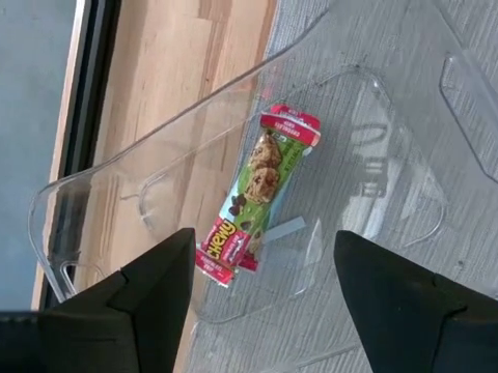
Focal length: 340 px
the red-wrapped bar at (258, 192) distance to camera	23.8 cm
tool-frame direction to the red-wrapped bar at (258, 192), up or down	down
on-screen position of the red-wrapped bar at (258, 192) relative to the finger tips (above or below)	above
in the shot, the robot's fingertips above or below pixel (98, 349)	above
